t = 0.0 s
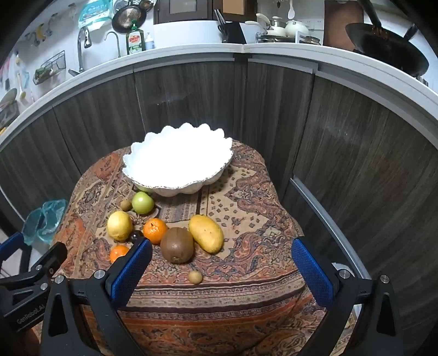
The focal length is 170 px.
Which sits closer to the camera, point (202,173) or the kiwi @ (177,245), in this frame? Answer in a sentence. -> Pretty sure it's the kiwi @ (177,245).
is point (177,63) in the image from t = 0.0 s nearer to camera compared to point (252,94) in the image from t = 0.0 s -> Yes.
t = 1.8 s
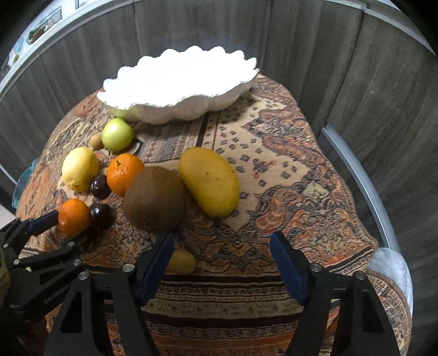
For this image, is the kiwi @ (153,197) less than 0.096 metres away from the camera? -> No.
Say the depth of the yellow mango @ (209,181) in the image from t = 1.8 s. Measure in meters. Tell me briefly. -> Looks like 0.146 metres.
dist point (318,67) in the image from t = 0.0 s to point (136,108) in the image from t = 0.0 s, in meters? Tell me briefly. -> roughly 0.630 metres
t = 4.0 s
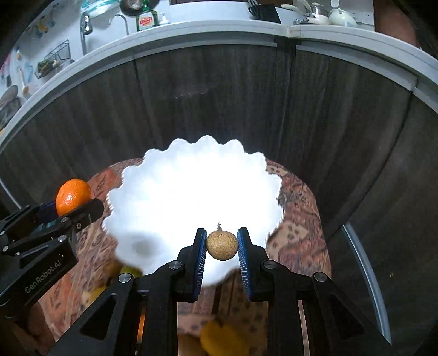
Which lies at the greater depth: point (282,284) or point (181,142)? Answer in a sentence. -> Point (181,142) lies farther out.
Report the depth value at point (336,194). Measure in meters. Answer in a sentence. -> The depth is 0.334 metres.
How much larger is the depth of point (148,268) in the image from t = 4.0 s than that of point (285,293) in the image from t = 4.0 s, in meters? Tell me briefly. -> by 0.125 metres
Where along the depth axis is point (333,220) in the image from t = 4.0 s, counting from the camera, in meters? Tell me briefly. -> 0.354 metres or so.
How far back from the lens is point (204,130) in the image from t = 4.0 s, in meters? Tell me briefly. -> Roughly 0.517 metres.
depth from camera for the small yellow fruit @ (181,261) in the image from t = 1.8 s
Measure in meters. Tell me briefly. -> Estimated at 0.123 metres.
